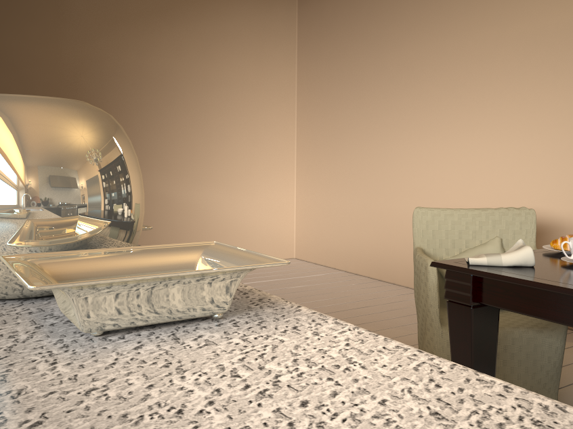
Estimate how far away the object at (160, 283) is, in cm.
50.6
